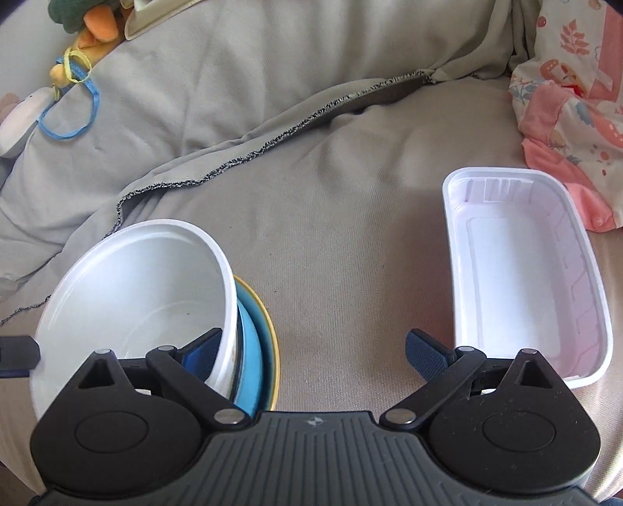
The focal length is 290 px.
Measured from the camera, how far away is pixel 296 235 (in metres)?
0.272

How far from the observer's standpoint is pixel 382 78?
391 millimetres

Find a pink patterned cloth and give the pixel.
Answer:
(572, 97)

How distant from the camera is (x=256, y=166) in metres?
0.367

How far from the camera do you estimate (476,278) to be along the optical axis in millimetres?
193

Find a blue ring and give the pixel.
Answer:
(70, 113)

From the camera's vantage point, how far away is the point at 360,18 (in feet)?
1.036

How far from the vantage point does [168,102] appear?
0.370 metres

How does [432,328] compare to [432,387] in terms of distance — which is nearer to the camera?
[432,387]

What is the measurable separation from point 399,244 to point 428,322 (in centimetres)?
7.1

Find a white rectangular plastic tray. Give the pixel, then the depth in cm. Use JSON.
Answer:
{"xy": [522, 280], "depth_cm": 17.9}

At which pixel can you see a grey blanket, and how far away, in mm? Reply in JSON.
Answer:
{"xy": [311, 194], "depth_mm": 296}

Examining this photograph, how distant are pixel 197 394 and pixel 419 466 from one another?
0.175ft

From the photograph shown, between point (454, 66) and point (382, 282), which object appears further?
point (454, 66)

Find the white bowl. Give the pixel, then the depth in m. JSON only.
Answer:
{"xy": [136, 280], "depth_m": 0.137}

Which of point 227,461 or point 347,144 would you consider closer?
point 227,461

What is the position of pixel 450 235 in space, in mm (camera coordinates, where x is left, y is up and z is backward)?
(-90, 18, -178)

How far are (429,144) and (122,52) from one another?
0.481 m

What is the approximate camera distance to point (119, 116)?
364 millimetres

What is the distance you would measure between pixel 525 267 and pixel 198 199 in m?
0.388

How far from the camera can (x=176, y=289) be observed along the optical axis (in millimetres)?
146

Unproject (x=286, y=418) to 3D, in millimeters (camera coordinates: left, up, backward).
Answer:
(6, -34, -57)
